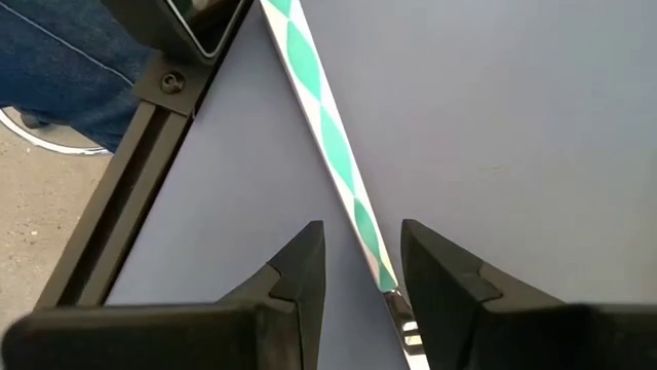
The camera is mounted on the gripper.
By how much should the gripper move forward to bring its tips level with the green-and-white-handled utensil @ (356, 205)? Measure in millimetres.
24 millimetres
